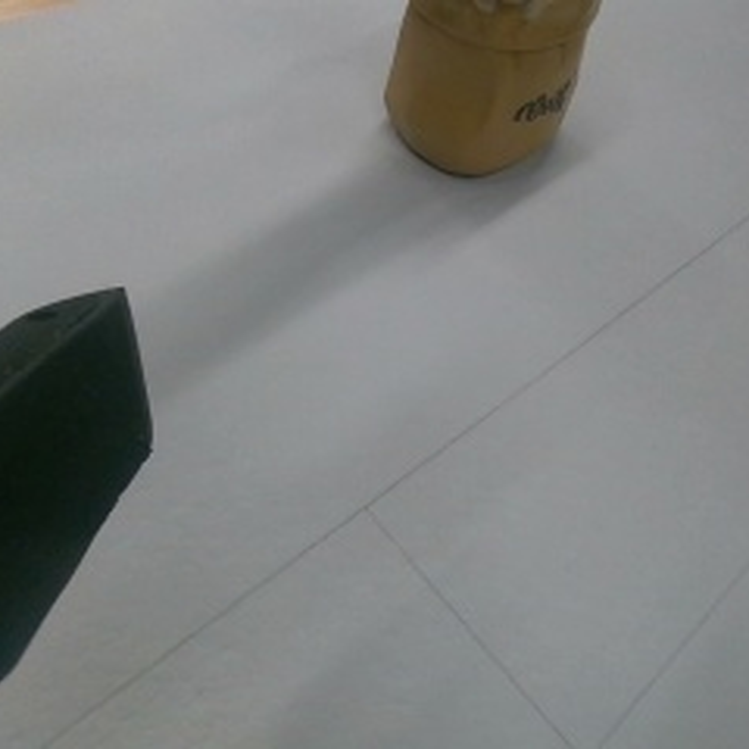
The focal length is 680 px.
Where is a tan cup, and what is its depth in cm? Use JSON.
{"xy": [488, 54], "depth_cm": 25.3}
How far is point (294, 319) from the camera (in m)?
0.25
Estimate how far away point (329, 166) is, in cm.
29.3
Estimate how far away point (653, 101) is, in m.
0.35
